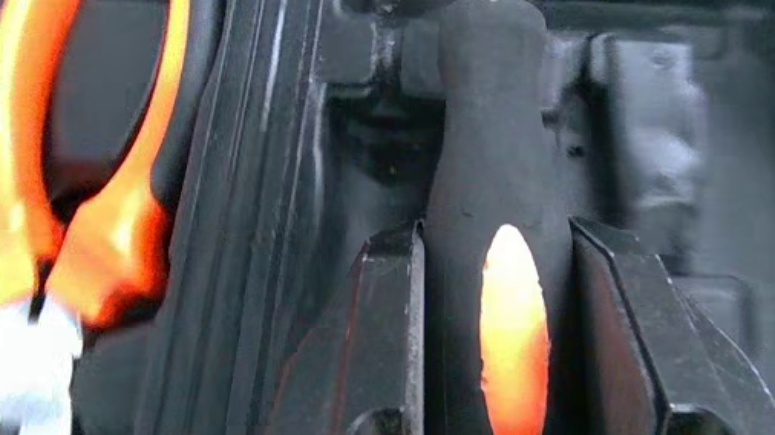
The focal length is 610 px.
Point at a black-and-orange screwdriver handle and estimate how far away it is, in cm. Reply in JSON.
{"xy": [503, 420], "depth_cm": 7.4}
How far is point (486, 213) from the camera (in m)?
0.080
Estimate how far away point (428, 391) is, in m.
0.077
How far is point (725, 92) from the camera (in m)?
0.131
